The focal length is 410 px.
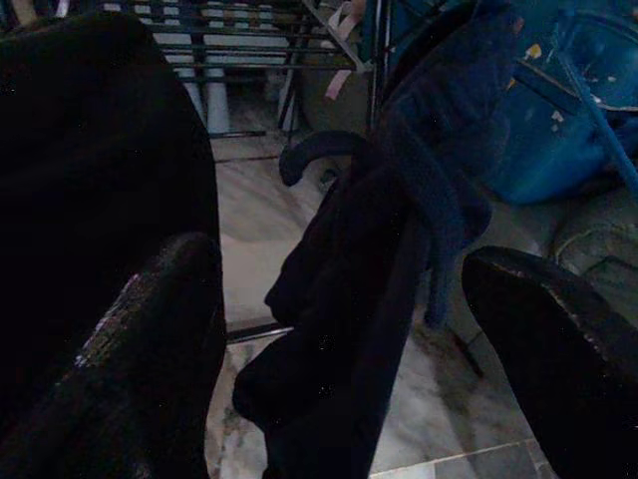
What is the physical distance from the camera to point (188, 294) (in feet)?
0.257

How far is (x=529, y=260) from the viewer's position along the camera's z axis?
83mm

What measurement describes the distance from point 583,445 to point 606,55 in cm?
59.3

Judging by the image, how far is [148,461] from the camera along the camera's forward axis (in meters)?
0.063

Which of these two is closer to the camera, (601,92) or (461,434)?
(601,92)

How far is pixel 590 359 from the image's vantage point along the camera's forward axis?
61 millimetres

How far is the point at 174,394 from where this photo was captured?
0.073 meters

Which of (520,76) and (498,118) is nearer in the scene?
(498,118)

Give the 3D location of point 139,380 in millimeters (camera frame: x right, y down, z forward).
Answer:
(-27, 21, 60)

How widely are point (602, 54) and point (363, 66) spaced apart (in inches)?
14.78

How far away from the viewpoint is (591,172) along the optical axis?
633mm

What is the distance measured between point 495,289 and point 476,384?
0.939 m

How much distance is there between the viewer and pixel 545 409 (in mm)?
73

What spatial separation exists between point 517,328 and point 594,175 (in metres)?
0.693

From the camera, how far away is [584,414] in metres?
0.063

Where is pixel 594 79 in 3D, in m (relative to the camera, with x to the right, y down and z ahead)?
(0.344, -0.201, 0.517)

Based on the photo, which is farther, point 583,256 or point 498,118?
point 583,256

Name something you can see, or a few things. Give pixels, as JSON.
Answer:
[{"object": "navy garment", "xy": [399, 219]}]
